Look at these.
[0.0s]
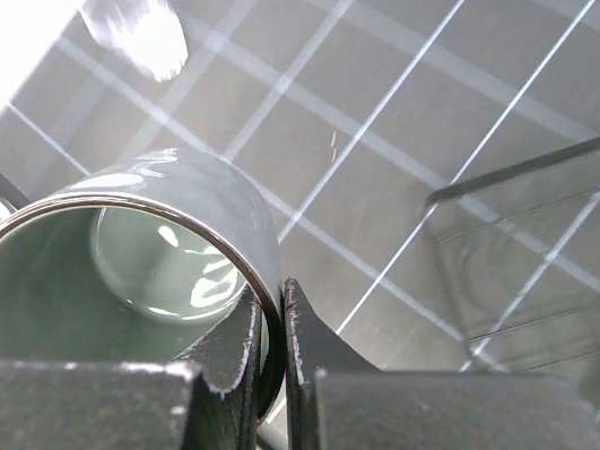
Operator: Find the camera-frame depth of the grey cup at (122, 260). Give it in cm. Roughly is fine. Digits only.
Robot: 18
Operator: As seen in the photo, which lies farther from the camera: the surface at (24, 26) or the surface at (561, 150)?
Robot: surface at (24, 26)
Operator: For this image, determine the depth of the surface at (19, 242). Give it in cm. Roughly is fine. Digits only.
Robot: 12
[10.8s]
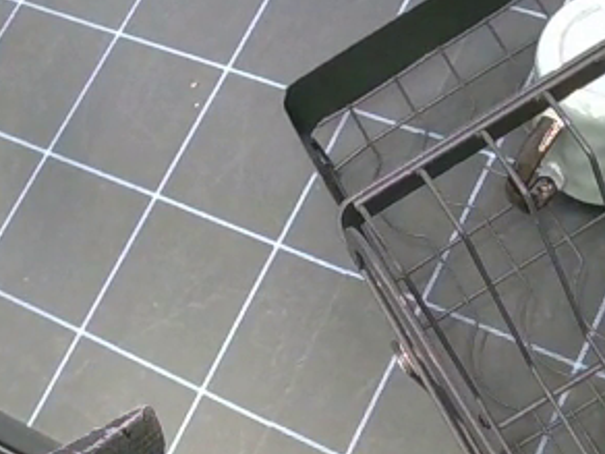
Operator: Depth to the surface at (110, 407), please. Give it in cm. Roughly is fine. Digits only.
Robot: 55
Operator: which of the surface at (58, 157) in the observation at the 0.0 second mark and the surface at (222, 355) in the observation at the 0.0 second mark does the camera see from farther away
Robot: surface at (58, 157) in the observation at the 0.0 second mark
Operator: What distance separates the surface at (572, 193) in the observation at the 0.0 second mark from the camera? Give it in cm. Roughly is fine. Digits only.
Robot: 41
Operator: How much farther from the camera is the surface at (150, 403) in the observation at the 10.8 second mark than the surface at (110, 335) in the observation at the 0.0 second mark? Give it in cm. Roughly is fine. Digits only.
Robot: 37
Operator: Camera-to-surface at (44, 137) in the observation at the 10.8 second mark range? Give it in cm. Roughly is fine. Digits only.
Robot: 66
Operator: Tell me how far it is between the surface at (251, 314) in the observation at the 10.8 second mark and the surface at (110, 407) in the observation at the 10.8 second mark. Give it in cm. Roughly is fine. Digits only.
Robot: 11
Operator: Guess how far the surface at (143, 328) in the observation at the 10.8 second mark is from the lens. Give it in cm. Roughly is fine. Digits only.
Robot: 56
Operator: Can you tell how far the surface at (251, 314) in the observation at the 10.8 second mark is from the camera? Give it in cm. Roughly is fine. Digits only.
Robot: 54
